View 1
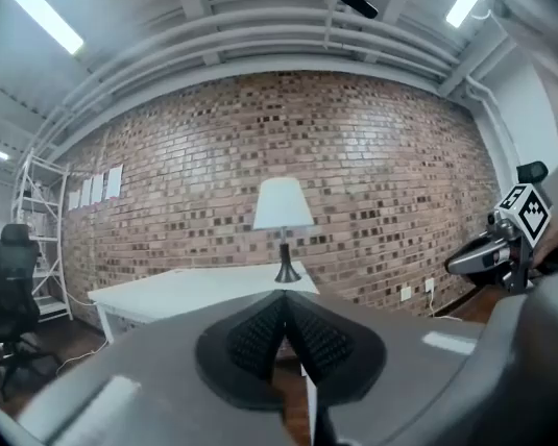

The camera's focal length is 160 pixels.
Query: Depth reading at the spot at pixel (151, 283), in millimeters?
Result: About 567 millimeters.
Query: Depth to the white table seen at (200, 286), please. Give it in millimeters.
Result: About 557 millimeters.
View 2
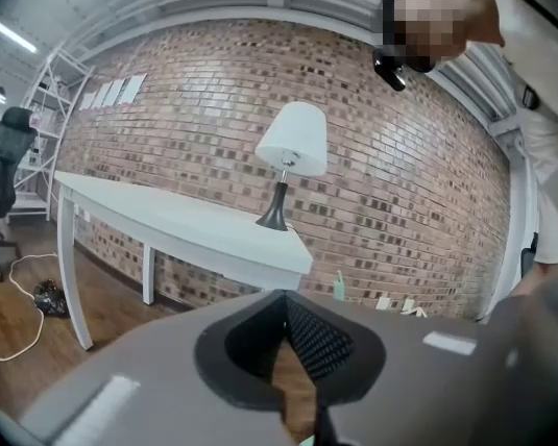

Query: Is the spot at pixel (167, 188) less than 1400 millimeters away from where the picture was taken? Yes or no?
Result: Yes.
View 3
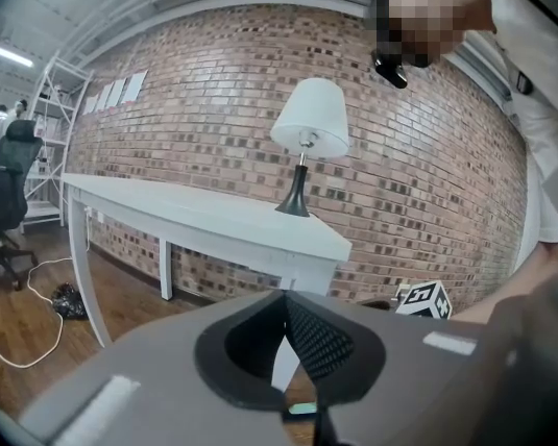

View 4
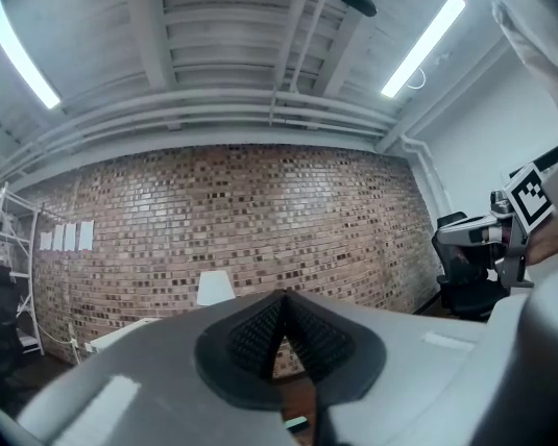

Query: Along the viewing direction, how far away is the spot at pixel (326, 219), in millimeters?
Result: About 1532 millimeters.
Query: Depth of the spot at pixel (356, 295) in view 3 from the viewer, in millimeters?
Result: About 844 millimeters.
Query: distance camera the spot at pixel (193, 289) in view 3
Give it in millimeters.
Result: About 910 millimeters.
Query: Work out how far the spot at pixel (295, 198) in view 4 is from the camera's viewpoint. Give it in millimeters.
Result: About 1521 millimeters.
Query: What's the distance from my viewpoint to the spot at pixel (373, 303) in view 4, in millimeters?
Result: About 1403 millimeters.
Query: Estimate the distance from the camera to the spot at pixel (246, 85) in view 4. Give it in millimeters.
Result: About 1406 millimeters.
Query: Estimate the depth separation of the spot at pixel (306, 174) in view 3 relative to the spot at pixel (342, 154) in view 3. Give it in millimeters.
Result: About 372 millimeters.
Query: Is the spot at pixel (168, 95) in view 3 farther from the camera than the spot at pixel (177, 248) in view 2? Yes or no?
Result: Yes.
